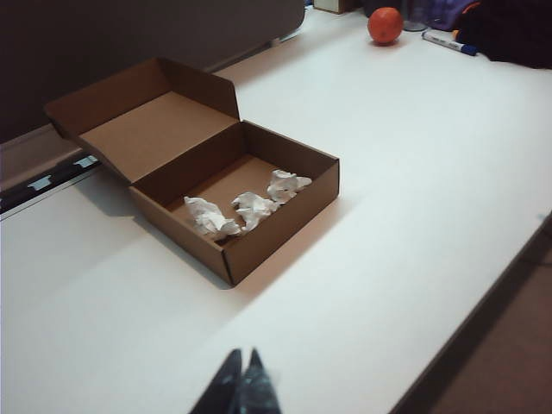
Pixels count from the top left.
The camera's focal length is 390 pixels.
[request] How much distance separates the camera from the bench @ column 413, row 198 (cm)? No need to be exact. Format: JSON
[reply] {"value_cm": 53}
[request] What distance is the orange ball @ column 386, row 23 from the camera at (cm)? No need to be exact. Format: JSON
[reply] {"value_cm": 87}
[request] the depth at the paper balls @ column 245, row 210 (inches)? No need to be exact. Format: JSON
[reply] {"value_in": 20}
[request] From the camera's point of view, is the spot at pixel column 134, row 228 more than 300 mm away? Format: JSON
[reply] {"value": true}
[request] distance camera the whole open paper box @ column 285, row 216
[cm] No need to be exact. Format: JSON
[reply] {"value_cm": 46}
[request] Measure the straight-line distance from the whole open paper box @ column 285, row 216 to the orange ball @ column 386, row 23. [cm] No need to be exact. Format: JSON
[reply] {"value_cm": 62}
